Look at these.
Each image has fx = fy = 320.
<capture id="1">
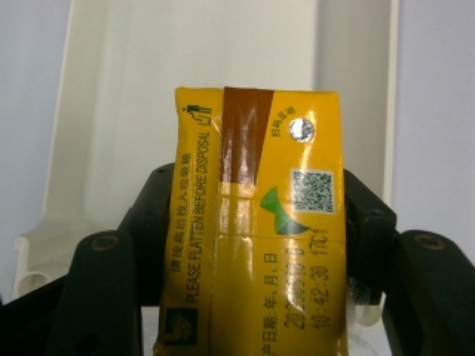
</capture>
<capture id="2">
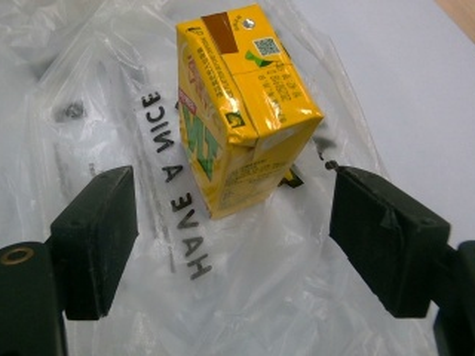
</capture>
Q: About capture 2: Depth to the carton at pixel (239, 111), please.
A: The carton at pixel (239, 111) appears at a camera distance of 0.122 m.
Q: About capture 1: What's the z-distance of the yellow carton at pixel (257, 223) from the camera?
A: The yellow carton at pixel (257, 223) has a depth from the camera of 0.071 m.
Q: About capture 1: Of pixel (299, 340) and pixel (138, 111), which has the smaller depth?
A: Checking pixel (299, 340) against pixel (138, 111), the one with less depth is pixel (299, 340).
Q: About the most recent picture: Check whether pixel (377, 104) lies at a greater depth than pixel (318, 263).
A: yep
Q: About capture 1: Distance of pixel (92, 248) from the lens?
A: Pixel (92, 248) appears at a camera distance of 0.066 m.
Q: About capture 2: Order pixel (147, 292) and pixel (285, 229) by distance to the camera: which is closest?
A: From the camera's viewpoint, the closer of pixel (147, 292) and pixel (285, 229) is pixel (147, 292).
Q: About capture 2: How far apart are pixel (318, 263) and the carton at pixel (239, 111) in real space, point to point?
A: Taking depth into account, pixel (318, 263) and the carton at pixel (239, 111) are 0.126 m apart.
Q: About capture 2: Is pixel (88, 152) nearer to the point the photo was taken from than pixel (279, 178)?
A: nope
